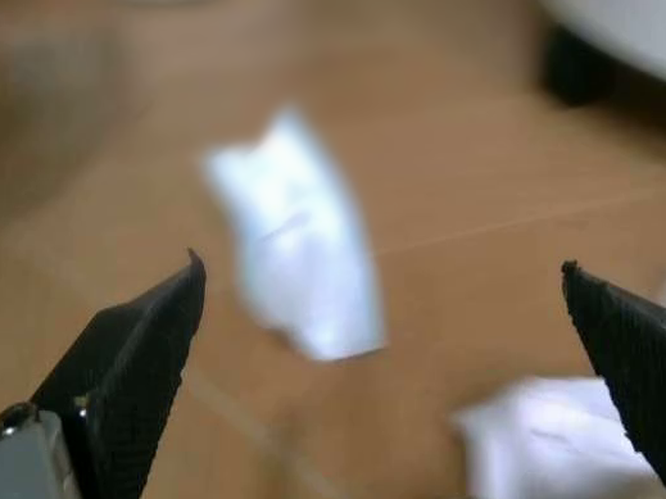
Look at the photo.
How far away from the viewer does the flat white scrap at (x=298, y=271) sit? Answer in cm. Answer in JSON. {"estimate_cm": 27.1}
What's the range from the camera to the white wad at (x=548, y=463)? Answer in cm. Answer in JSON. {"estimate_cm": 20.2}
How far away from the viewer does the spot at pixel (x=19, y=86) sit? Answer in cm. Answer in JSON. {"estimate_cm": 51.6}
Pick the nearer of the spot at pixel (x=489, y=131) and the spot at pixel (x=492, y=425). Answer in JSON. {"estimate": "spot at pixel (x=492, y=425)"}
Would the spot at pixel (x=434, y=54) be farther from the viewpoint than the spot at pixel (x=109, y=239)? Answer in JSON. {"estimate": true}
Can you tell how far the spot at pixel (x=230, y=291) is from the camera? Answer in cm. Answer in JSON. {"estimate_cm": 30.6}
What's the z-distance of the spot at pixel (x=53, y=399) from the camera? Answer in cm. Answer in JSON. {"estimate_cm": 7.0}
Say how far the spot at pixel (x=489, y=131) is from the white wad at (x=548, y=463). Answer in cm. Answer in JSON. {"estimate_cm": 27.5}
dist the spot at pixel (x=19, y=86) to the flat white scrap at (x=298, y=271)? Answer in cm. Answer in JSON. {"estimate_cm": 46.4}
